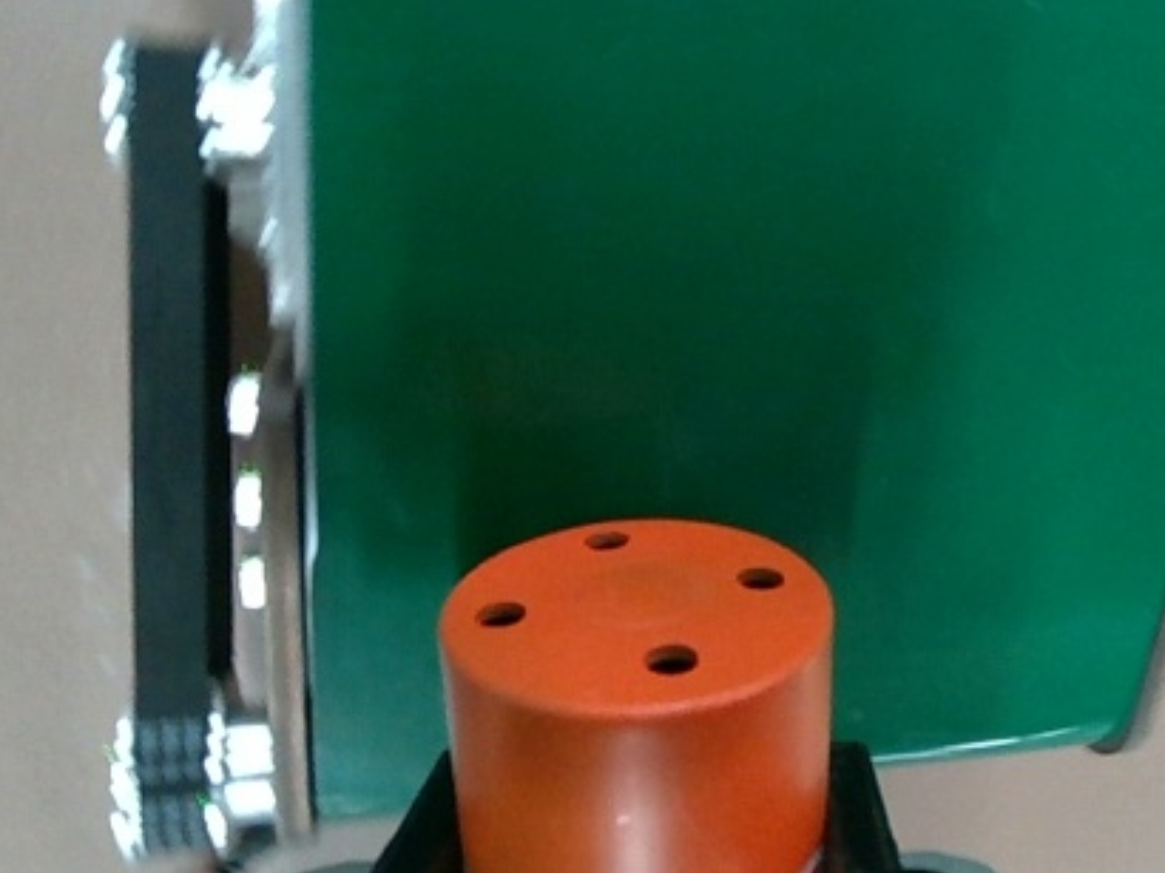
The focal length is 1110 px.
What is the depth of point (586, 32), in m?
0.141
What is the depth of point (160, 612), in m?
0.163
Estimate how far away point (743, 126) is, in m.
0.151
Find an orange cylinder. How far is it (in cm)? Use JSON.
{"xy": [637, 786], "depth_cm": 10.9}
